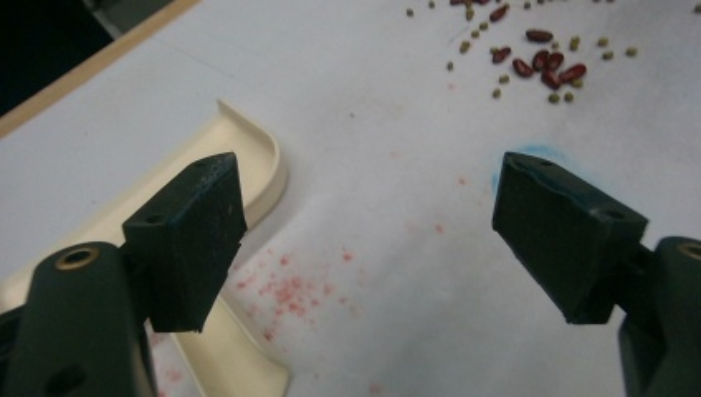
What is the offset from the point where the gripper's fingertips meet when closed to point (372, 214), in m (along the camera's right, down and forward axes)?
(0.007, 0.013, 0.077)

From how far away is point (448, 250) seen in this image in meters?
0.164

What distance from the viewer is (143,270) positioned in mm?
71

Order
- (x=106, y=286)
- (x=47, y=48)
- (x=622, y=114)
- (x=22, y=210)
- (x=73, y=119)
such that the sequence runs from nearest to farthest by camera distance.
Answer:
(x=106, y=286) < (x=622, y=114) < (x=22, y=210) < (x=73, y=119) < (x=47, y=48)

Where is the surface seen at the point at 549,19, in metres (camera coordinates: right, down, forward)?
(0.130, -0.118, 0.233)

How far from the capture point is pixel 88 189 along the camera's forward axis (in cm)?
25.2

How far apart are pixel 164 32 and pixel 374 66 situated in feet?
0.817

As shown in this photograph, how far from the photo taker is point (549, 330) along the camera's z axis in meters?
0.137

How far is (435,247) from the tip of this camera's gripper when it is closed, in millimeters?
73

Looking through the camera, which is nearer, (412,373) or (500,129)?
(412,373)

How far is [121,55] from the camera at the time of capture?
0.358 metres

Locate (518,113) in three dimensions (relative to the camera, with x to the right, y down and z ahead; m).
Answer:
(0.092, -0.047, 0.197)

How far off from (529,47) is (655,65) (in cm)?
6.5

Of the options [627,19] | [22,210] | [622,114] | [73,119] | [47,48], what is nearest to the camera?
[622,114]

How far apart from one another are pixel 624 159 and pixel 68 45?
1.780 meters

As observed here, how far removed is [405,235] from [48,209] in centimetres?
25.1

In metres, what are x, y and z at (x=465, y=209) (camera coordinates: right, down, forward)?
(0.055, 0.005, 0.173)

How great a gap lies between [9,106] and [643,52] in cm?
186.6

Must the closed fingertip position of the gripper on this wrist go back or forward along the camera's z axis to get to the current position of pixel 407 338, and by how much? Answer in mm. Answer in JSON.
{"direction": "forward", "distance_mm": 40}

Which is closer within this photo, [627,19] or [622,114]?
[622,114]

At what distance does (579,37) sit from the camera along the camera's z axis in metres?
0.217

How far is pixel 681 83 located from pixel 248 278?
242 mm

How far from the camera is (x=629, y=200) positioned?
15.6cm

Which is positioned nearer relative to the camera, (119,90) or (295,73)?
(295,73)

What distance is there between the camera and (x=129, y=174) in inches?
9.85

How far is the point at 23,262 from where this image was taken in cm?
22.6

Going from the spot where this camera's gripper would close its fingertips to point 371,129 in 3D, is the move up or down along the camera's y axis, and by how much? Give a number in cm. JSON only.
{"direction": "up", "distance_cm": 3.7}
